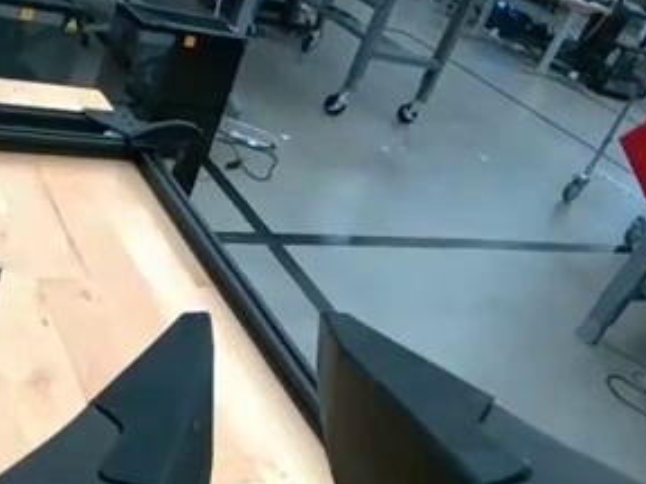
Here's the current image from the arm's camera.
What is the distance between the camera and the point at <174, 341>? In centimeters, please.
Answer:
9.2 centimeters
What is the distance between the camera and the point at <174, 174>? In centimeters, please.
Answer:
80.2 centimeters
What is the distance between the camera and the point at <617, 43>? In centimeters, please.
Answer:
589.0 centimeters
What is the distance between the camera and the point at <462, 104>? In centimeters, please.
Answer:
515.3 centimeters
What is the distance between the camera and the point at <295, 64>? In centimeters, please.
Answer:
455.1 centimeters
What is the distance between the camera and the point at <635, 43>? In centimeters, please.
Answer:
583.4 centimeters
